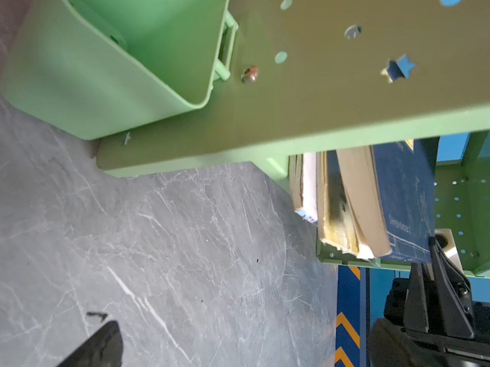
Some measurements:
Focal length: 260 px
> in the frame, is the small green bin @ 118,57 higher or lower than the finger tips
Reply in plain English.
In the frame, the small green bin @ 118,57 appears higher than the finger tips.
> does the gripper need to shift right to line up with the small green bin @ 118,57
no
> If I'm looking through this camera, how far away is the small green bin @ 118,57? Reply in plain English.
The depth is 8.6 cm.
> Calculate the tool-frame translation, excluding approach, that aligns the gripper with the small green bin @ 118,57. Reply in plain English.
Move the gripper 4.4 cm left and 8.6 cm up.
